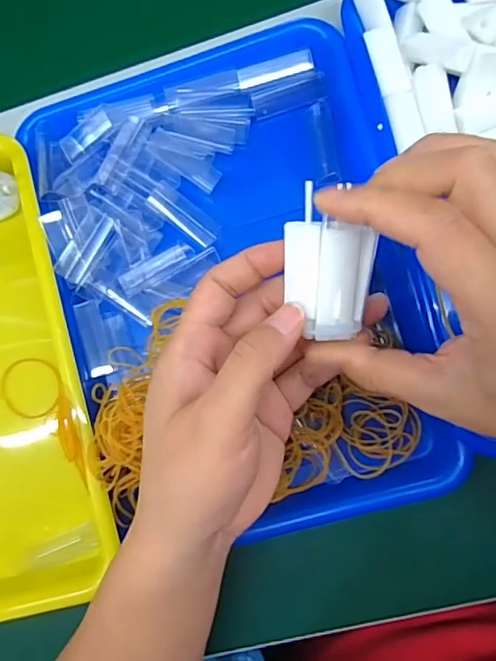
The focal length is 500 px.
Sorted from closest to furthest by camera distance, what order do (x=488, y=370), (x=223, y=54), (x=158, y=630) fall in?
(x=488, y=370), (x=158, y=630), (x=223, y=54)

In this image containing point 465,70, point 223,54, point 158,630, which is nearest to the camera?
point 158,630

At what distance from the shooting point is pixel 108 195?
359mm

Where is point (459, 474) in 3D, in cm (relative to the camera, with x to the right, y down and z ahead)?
(13.3, 9.1, 31.4)

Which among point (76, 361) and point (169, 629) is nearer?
point (169, 629)

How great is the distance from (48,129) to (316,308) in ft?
0.822

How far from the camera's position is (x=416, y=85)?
332 millimetres

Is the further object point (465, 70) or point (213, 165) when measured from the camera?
point (213, 165)

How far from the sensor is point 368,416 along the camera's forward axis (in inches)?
13.19

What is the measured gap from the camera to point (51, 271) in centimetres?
34.8

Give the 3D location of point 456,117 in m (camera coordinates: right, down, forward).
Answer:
(0.136, -0.139, 0.325)

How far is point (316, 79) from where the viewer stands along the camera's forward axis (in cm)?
35.4

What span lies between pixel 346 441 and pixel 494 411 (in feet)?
0.430

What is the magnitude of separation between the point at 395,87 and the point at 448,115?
4.0 centimetres

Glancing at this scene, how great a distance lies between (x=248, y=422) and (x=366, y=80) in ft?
0.811

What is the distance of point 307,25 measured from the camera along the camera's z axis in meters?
0.341

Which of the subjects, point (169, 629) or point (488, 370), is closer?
point (488, 370)

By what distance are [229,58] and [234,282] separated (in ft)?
0.599

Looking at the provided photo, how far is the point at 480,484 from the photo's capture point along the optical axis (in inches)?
13.82

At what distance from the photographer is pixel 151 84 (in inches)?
14.01

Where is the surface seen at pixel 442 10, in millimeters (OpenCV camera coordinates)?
(127, -210, 327)

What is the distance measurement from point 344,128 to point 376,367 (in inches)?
7.41

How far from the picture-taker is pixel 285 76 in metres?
0.355
